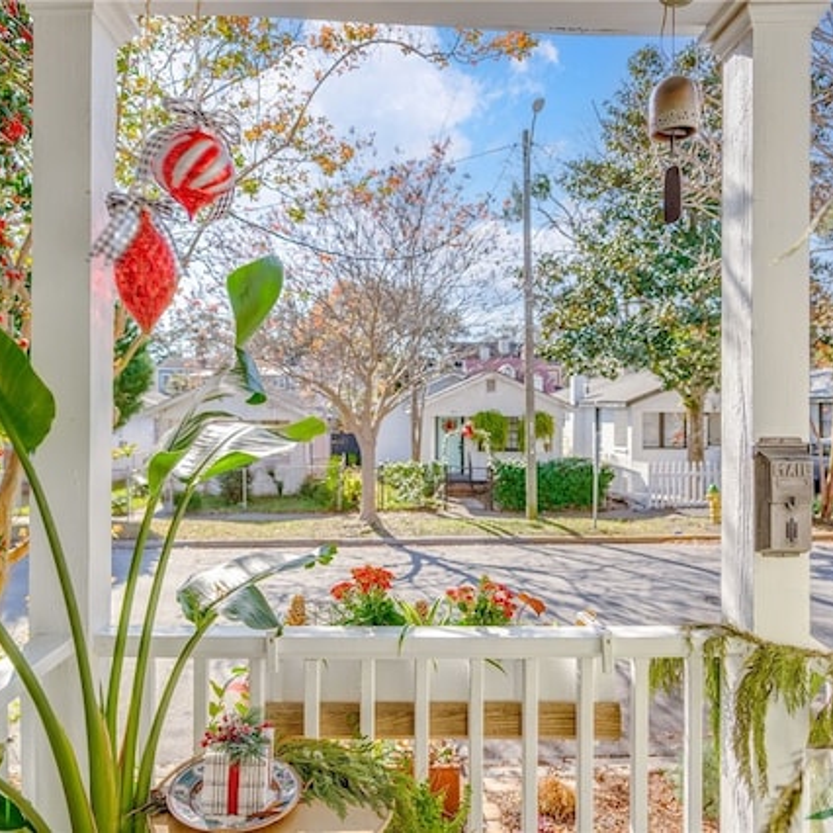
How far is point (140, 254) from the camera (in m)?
1.344
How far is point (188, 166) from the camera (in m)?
1.348
